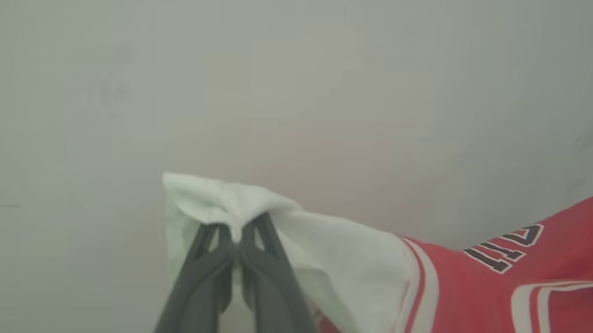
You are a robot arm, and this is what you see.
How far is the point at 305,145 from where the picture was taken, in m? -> Its depth is about 0.393 metres.
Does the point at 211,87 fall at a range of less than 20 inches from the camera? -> Yes.
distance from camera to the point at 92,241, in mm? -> The depth is 340 millimetres.
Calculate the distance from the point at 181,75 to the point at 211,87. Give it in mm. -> My estimate is 30 millimetres.
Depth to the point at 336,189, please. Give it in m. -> About 0.432 metres.
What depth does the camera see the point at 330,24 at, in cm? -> Looks like 35.2 centimetres.
